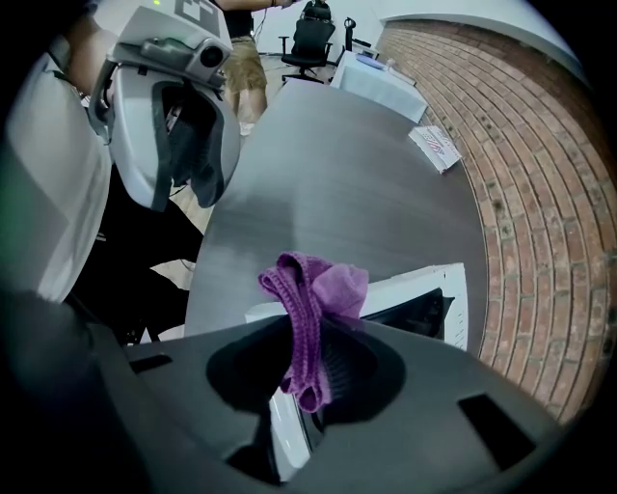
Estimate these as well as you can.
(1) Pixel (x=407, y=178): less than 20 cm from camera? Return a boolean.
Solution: false
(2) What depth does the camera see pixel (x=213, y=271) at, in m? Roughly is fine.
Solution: ~0.20 m
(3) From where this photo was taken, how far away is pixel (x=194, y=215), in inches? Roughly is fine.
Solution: ~38 in
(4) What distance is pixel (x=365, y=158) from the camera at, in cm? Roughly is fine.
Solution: ~29 cm
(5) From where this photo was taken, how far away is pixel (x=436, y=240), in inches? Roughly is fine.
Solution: ~11 in
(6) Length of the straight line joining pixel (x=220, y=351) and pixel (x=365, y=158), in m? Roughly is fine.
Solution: ~0.39 m
